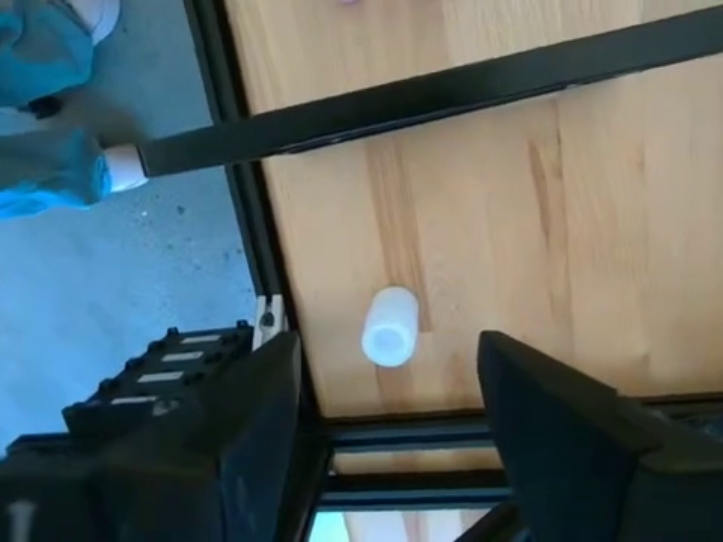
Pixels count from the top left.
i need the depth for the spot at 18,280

1414mm, roughly.

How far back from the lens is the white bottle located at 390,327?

That's 293mm.

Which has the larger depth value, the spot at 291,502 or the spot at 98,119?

The spot at 98,119, I'd say.

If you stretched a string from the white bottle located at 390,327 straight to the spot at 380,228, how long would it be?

Straight line: 76mm.

